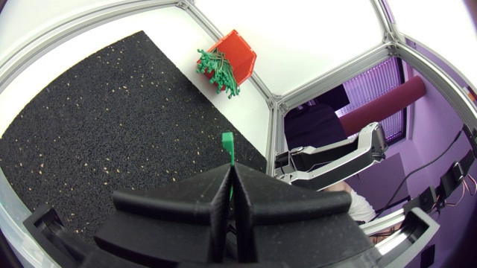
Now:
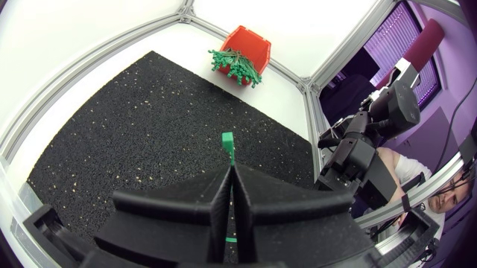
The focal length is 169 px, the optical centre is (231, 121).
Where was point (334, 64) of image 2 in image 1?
[310, 90]
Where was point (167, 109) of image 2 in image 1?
[143, 100]
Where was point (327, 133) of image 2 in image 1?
[284, 155]
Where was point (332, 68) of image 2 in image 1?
[307, 93]
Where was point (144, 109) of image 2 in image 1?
[121, 95]
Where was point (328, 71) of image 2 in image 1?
[302, 95]
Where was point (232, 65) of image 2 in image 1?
[216, 72]
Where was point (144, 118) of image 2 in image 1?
[119, 105]
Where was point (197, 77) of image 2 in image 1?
[178, 71]
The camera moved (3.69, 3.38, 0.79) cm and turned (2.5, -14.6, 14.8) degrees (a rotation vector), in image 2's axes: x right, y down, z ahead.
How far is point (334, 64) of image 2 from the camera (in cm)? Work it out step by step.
In image 1: (310, 90)
Lens distortion: too large to triangulate
Depth ≈ 65.6 cm
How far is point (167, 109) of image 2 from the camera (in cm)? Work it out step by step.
In image 1: (143, 100)
Lens distortion: too large to triangulate
Depth ≈ 34.4 cm
